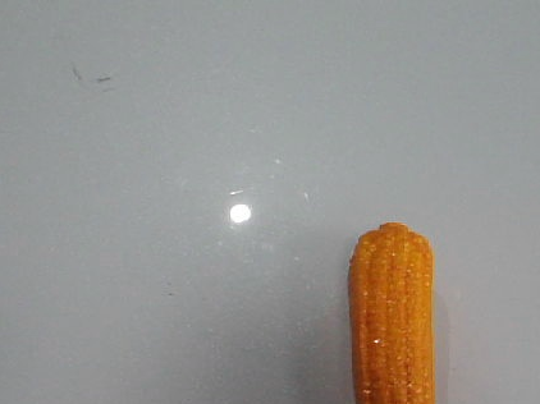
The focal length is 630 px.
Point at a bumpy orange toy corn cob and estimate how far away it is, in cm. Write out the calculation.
Pixel: (392, 359)
Endpoints: (351, 356), (433, 355)
Span in the image = sqrt((433 - 351)**2 + (356 - 355)**2) = 82 px
Real span ~ 4.1 cm
Distance = focal length * real span / span in the image = 630 * 4.1 / 82 = 31.5 cm
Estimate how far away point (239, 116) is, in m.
0.426
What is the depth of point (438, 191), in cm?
39.3
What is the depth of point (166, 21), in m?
0.464
